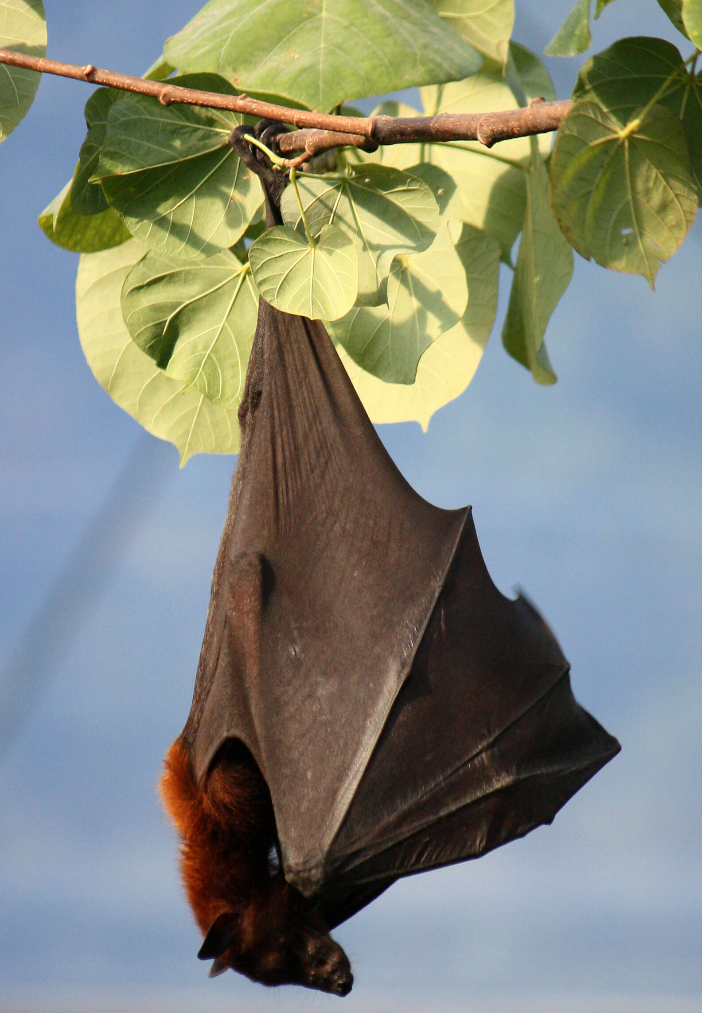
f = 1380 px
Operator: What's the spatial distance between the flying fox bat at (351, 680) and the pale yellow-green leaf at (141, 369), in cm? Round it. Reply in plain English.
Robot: That's roughly 14 cm.
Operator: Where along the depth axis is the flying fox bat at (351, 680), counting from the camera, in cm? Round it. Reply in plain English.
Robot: Roughly 47 cm from the viewpoint.
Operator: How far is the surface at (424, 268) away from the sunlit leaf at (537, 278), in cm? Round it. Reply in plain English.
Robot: I get 4 cm.
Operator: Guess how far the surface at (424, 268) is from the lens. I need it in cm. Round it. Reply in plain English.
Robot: 47 cm.
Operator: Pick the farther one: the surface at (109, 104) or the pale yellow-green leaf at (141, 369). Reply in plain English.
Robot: I think the pale yellow-green leaf at (141, 369).
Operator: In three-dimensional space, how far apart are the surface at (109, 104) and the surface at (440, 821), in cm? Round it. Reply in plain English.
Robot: I get 26 cm.
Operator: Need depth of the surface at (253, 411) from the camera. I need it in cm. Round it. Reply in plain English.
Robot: About 50 cm from the camera.
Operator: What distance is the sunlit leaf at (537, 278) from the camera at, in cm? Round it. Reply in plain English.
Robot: That's 46 cm.
